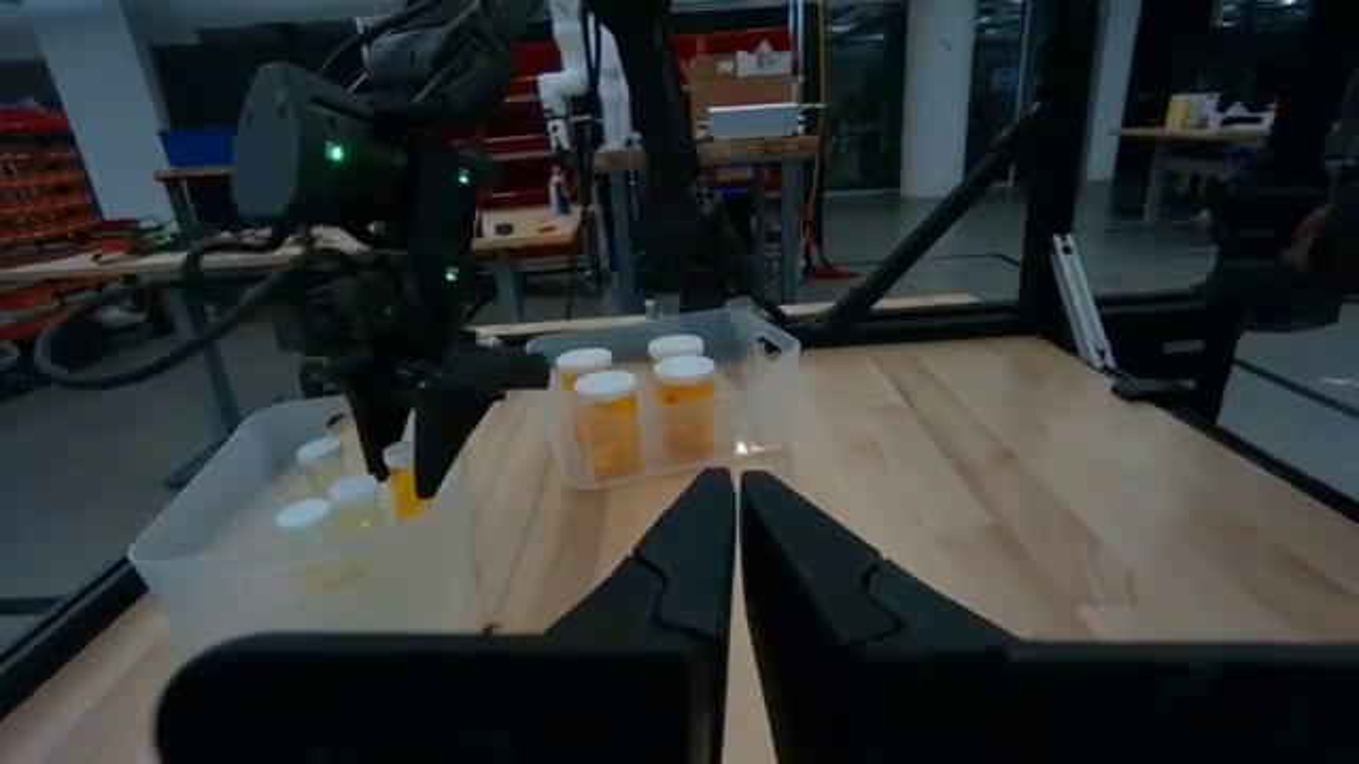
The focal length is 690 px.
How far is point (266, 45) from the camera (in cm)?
417.3
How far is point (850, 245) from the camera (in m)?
4.679
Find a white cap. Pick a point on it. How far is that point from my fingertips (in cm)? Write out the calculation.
Where the fingertips would meet: at (748, 507), depth ≈ 11.0 cm
White cap: at (606, 385), depth ≈ 50.2 cm
Forward = object depth - fingertip depth = 50.2 - 11.0 = 39.2 cm
Right of the fingertips ≈ -6.7 cm
Down from the fingertips ≈ -2.1 cm
Distance = sqrt(forward^2 + right^2 + down^2) = sqrt(39.2^2 + (-6.7)^2 + (-2.1)^2) = 39.8 cm
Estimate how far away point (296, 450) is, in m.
0.485
